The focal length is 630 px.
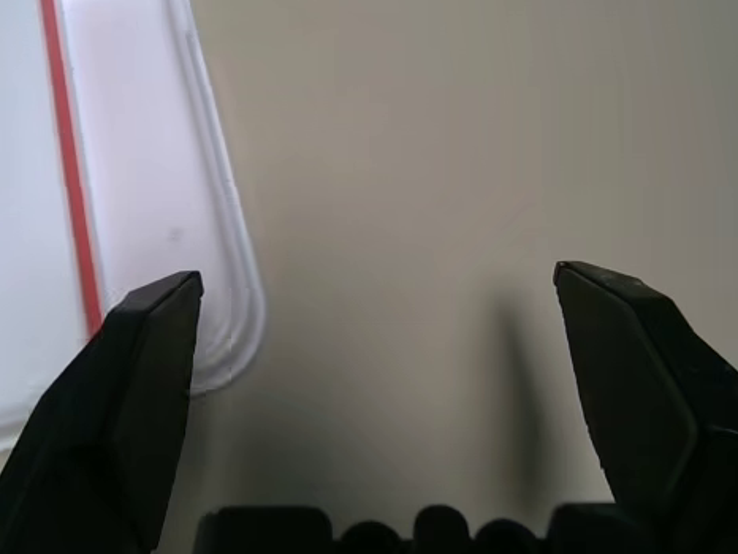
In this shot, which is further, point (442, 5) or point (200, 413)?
point (442, 5)

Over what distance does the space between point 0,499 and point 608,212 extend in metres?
0.140

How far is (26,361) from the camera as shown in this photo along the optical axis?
14.0 centimetres

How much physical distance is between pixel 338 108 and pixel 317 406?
7.7cm

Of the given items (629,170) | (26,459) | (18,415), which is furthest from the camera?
(629,170)

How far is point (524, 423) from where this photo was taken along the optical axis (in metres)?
0.139

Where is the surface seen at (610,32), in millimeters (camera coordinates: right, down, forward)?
(67, -68, 175)

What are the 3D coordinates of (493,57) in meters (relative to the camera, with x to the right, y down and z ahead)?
(0.034, -0.060, 0.171)

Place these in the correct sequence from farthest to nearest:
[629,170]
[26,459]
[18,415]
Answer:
1. [629,170]
2. [18,415]
3. [26,459]

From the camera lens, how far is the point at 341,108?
162 millimetres

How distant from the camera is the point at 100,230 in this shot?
152 millimetres

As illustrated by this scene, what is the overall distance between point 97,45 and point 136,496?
0.136 m

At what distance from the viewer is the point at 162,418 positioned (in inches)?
3.81

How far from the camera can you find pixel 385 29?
172mm

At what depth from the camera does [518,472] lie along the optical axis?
5.34 inches

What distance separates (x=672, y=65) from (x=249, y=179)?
0.386 ft

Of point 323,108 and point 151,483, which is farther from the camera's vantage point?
point 323,108

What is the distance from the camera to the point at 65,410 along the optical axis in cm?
7.8

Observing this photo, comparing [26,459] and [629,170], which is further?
[629,170]

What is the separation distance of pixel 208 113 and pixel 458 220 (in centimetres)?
7.0

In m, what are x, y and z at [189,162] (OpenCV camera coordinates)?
(-0.046, -0.029, 0.155)

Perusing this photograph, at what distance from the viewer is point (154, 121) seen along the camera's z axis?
0.159 meters

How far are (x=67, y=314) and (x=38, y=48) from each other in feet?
0.257
